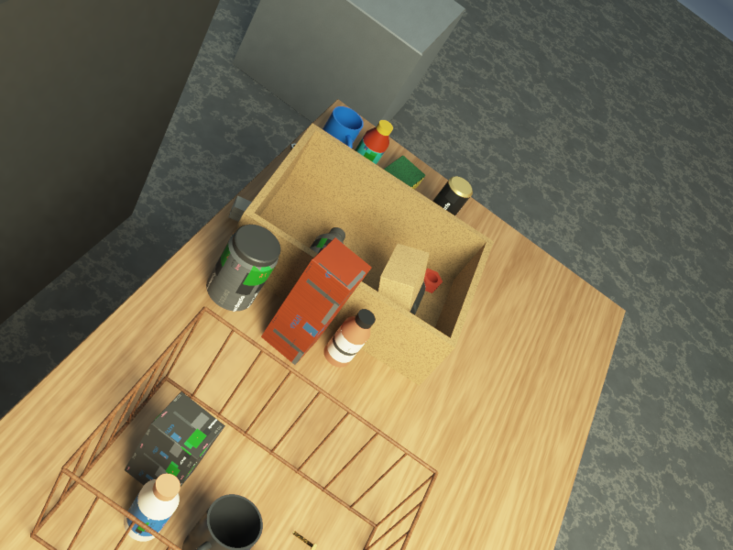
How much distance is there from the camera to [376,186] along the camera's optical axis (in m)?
1.62

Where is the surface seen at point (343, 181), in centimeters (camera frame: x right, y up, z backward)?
(-4.4, 17.4, -164.1)

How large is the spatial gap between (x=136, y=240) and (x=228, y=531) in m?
1.32

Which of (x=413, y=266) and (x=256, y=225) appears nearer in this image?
(x=256, y=225)

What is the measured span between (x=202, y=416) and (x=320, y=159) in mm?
662

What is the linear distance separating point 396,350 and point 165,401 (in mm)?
399

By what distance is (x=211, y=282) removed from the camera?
1.38m

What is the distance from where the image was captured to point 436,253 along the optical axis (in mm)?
1674

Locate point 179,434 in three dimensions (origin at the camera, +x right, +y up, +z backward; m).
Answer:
(-0.231, -0.196, -1.078)

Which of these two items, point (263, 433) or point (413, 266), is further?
point (413, 266)

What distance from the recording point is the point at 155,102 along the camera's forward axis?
6.382 ft

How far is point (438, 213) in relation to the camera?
1.61 meters

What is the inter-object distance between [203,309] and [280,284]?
1.030 feet

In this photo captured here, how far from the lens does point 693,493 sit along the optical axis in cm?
271.5

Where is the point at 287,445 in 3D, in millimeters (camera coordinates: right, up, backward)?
(-117, -252, -1297)

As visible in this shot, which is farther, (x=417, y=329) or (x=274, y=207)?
(x=274, y=207)

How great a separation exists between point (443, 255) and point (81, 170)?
2.529 feet

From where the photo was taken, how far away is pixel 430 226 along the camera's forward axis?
5.381ft

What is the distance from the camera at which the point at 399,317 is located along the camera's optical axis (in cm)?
140.7

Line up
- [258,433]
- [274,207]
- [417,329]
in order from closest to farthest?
[258,433] → [417,329] → [274,207]

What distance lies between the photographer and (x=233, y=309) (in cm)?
139.3

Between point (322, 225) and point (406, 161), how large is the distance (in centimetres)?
28.3

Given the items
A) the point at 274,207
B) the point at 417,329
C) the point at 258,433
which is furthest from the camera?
the point at 274,207
